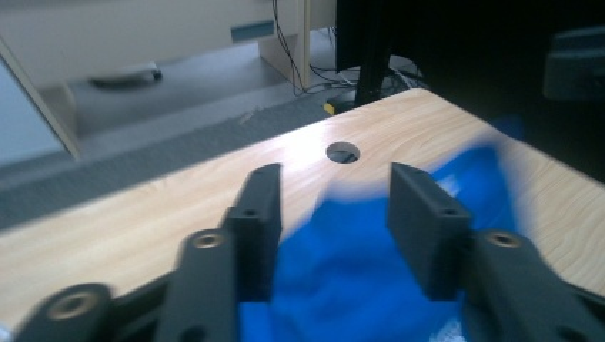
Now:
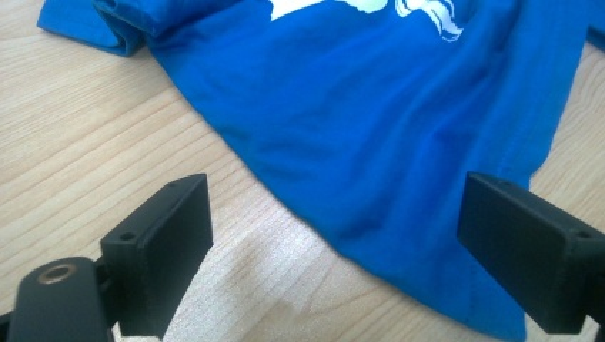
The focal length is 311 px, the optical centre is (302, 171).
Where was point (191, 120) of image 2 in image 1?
out of view
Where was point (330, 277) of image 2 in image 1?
out of view
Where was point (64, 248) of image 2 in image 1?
out of view
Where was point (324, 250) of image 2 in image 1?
out of view
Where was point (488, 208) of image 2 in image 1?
on the gripper
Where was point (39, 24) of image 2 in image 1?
out of view
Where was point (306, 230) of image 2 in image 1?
out of view
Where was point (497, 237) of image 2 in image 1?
on the gripper
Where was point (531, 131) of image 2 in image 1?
out of view
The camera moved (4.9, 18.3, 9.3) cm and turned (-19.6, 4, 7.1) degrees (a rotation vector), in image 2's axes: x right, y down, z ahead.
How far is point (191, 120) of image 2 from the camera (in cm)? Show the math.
Same point in image 1: out of view, so can't triangulate
Depth by eye ≈ 15.7 cm
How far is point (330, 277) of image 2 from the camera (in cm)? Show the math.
Same point in image 1: out of view, so can't triangulate
Depth by eye ≈ 12.2 cm
